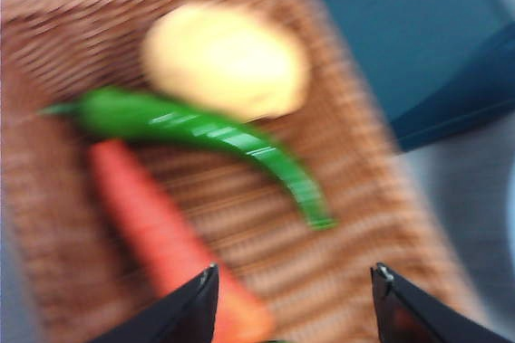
Depth-wise, along the approach, the slim green vegetable at (208, 136) lies in front of the fingers by 133 mm.
The remaining forward travel before the fingers are even with the carrot at (159, 231) is 86 mm.
Measured at the fingertips, my distance to the rounded yellow potato at (227, 59) is 149 mm.
In the plane perpendicular to the gripper's axis, the tool must move to align with the slim green vegetable at (208, 136) by 54 mm left and 18 mm up.
Relative to my fingers, the carrot at (159, 231) is on my left.
